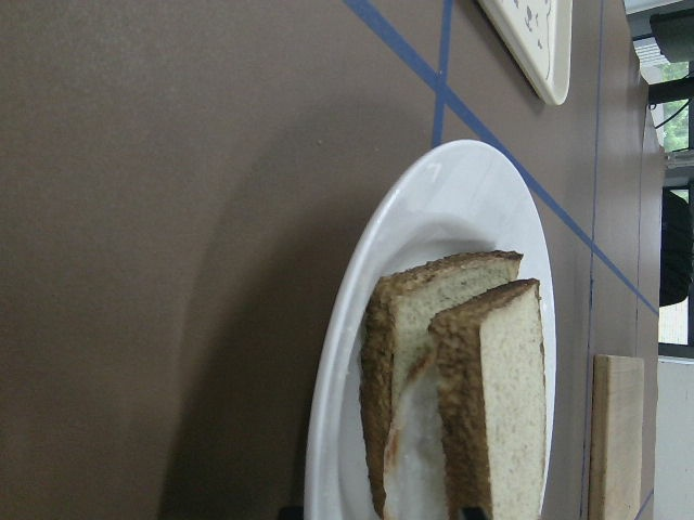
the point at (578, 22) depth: 49.2 centimetres
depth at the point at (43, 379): 10.7 centimetres
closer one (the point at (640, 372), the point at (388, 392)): the point at (388, 392)
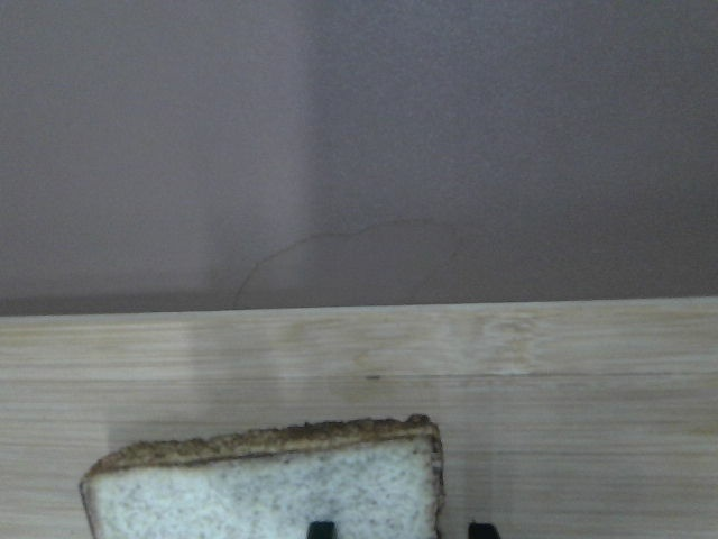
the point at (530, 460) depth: 15.2 centimetres
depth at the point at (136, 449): 16.6 centimetres
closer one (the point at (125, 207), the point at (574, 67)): the point at (574, 67)
